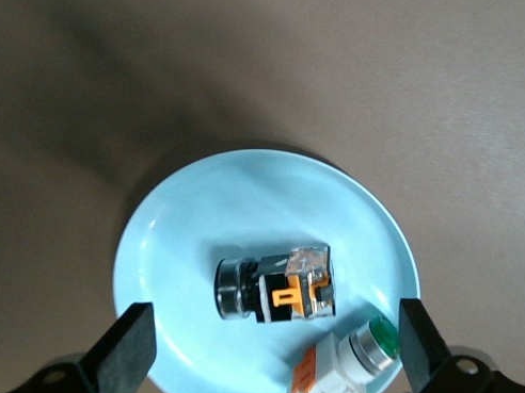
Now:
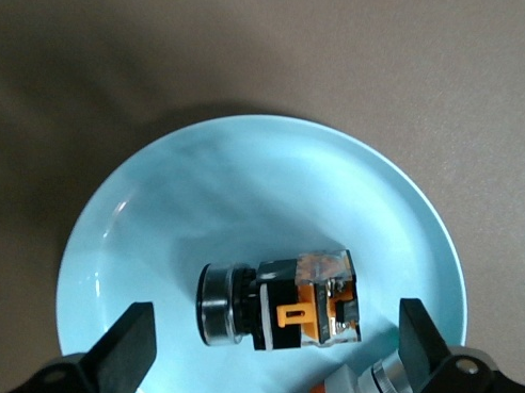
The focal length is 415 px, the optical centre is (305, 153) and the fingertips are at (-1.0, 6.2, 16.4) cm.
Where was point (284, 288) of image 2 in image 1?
[277, 279]
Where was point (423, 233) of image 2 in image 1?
[387, 232]
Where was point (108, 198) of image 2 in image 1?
[146, 213]
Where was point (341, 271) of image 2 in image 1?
[320, 264]
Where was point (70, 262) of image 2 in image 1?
[121, 262]
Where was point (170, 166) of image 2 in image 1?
[191, 186]
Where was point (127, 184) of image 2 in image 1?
[159, 202]
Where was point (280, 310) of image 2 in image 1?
[274, 294]
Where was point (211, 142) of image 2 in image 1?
[223, 167]
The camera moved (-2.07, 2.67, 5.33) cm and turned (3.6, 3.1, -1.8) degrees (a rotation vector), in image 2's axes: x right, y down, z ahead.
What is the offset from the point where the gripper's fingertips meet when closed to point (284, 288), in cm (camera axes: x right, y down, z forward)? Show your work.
Match in image 1: (277, 279)
Lens distortion: small
Without the rotation = (277, 279) rotated by (-3.6, -3.1, 1.8) degrees = (249, 308)
Parallax in x = 249 - 284 = -35 px
Pixels from centre = 249 - 305 = -56 px
Depth = (focal length · move right - pixels from centre · move ahead) / parallax = (415 · (-2.07) - (-56) · 5.33) / (-35) = (-859.05 - (-298.48)) / (-35) = -560.57 / (-35) = 16.0 cm
Right of the camera = (x - centre x) · depth / focal length = (284 - 305) · 16.0 / 415 = -0.8 cm
Down from the camera = (y - centre y) · depth / focal length = (288 - 153) · 16.0 / 415 = 5.2 cm
From the fingertips = (right, down, depth) - fingertips = (-0.8, 5.2, 16.0) - (-1.0, 6.2, 16.4) = (0.2, -1.0, -0.4) cm
Between the fingers? maybe
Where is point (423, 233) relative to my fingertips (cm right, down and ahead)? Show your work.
Match in image 1: (387, 232)
Lens distortion: small
Without the rotation = (387, 232) rotated by (-3.6, -3.1, 1.8) degrees = (362, 261)
Parallax in x = 362 - 423 = -61 px
Pixels from centre = 362 - 305 = 57 px
Depth = (focal length · move right - pixels from centre · move ahead) / parallax = (415 · (-2.07) - 57 · 5.33) / (-61) = (-859.05 - 303.81) / (-61) = -1162.86 / (-61) = 19.1 cm
Right of the camera = (x - centre x) · depth / focal length = (423 - 305) · 19.1 / 415 = 5.4 cm
Down from the camera = (y - centre y) · depth / focal length = (233 - 153) · 19.1 / 415 = 3.7 cm
From the fingertips = (right, down, depth) - fingertips = (5.4, 3.7, 19.1) - (-1.0, 6.2, 16.4) = (6.4, -2.5, 2.7) cm
Between the fingers? no
